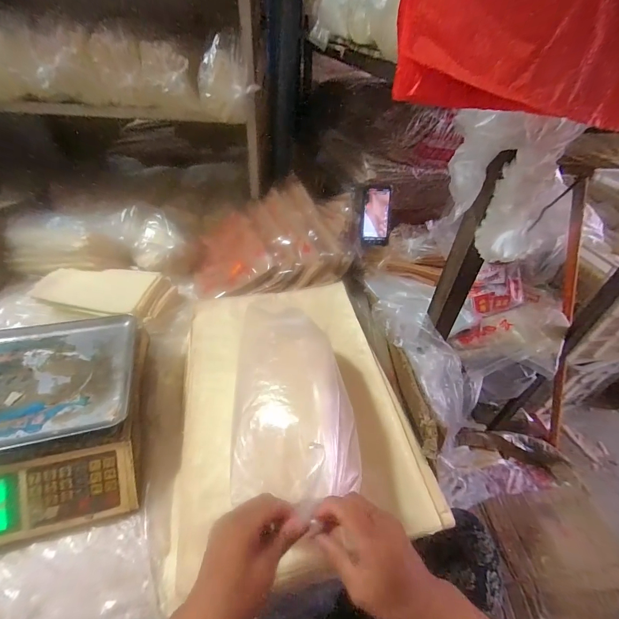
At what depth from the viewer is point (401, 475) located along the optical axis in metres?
0.466

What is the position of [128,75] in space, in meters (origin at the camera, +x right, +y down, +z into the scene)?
(-0.385, -0.498, 0.690)

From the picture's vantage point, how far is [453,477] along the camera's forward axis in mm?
882

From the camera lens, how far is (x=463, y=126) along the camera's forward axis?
0.325m

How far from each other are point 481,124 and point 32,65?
87.8 centimetres

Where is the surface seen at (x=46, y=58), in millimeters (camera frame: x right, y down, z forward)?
(-540, -515, 667)

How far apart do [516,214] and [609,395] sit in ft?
4.218

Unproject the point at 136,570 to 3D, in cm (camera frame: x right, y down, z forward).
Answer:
(-22.6, 34.1, 42.5)

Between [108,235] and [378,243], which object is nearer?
[108,235]

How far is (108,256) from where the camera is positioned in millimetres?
771

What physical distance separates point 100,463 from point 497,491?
0.944 meters

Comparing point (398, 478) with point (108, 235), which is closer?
point (398, 478)

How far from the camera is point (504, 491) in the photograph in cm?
87.4

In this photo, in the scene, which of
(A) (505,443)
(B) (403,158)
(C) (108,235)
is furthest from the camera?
(A) (505,443)

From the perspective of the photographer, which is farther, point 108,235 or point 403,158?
point 403,158

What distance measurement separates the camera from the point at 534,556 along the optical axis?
2.507 ft

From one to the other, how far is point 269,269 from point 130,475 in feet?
1.547

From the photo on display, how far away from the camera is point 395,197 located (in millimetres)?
894

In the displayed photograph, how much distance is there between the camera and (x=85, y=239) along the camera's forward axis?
28.61 inches

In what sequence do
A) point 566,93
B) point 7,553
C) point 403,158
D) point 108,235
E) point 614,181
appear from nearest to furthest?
1. point 566,93
2. point 7,553
3. point 108,235
4. point 403,158
5. point 614,181

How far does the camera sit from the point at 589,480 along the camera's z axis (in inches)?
42.66

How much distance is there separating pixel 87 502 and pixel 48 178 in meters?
0.937

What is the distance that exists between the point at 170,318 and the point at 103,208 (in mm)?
466
